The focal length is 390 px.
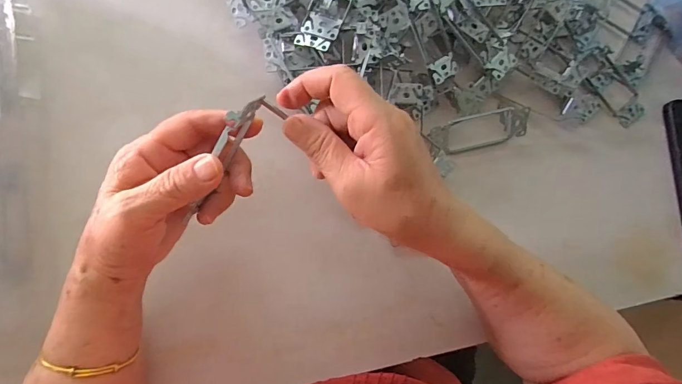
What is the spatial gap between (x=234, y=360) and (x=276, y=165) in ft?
0.60

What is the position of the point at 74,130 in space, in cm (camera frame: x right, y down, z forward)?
(-24.5, -5.7, 36.0)

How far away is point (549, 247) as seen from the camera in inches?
16.26

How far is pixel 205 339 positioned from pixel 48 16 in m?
0.34

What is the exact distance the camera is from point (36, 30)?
14.40 inches

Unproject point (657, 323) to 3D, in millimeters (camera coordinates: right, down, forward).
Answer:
(713, 296, 899)

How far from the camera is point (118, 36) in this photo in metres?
0.39

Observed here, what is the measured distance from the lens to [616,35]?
1.528 feet

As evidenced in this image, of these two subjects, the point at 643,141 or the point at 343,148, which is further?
the point at 643,141

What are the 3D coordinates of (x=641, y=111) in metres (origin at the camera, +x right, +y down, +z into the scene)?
(0.330, -0.089, 0.440)

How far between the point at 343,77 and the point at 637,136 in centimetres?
37.8

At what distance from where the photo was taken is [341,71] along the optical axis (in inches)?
9.88

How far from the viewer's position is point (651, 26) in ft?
1.53

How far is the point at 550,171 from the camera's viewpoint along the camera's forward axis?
42.2 cm

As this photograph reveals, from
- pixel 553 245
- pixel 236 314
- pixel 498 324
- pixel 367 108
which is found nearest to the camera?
pixel 367 108

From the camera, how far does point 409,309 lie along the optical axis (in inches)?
15.22

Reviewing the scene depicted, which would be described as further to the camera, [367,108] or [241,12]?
[241,12]

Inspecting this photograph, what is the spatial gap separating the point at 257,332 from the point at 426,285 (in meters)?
0.17

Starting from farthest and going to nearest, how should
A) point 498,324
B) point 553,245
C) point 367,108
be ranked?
point 553,245, point 498,324, point 367,108

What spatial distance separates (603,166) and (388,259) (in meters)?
0.26

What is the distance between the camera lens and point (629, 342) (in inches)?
12.65

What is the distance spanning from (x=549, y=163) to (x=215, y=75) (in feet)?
1.17

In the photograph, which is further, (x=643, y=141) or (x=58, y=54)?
(x=643, y=141)
